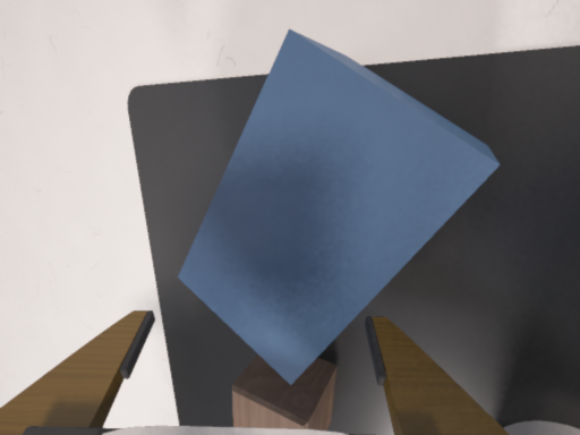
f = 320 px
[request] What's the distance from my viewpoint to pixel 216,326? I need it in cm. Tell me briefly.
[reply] The estimated depth of pixel 216,326 from the camera is 18.3cm.
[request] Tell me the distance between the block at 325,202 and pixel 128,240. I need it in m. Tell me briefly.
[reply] Pixel 128,240 lies at a distance from the block at 325,202 of about 0.160m.
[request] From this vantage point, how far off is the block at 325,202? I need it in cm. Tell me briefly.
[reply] In camera coordinates, the block at 325,202 has a depth of 8.3cm.
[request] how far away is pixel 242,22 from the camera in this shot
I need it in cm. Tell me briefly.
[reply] From where the picture was taken, pixel 242,22 is about 12.6cm away.
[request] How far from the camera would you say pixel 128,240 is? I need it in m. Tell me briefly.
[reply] The estimated depth of pixel 128,240 from the camera is 0.200m.
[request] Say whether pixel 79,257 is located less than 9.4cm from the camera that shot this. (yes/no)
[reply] no
